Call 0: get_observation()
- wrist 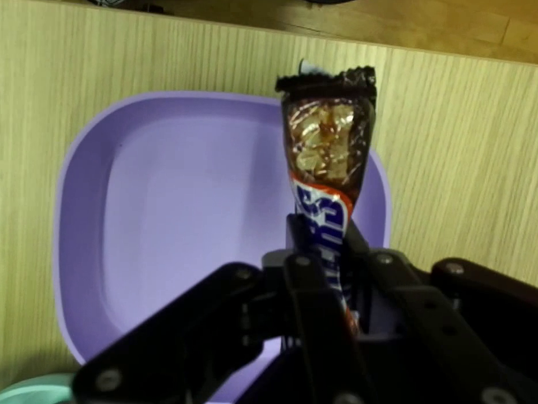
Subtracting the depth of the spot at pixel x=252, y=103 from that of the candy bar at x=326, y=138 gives -72 millimetres.
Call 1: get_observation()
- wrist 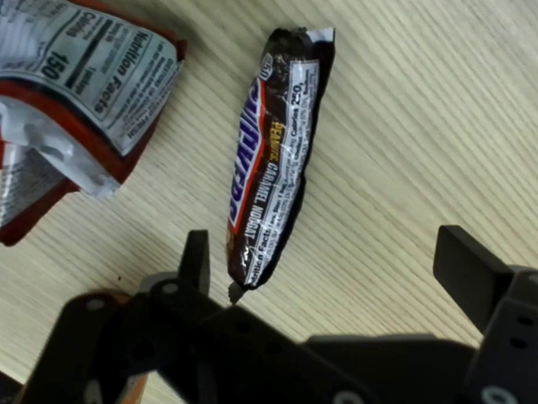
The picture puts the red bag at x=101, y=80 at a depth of 150 millimetres.
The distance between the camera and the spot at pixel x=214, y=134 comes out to 215 millimetres.
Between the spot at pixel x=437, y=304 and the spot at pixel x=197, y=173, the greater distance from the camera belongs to the spot at pixel x=437, y=304.
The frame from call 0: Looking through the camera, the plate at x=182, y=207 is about 255 millimetres away.
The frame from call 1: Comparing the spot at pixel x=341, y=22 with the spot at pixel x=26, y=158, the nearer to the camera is the spot at pixel x=26, y=158.
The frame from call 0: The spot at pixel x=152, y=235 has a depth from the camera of 257 millimetres.
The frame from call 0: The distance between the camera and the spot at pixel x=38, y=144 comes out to 238 millimetres.
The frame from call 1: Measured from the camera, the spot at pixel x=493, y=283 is 126 millimetres away.
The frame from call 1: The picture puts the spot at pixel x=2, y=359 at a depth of 268 millimetres.
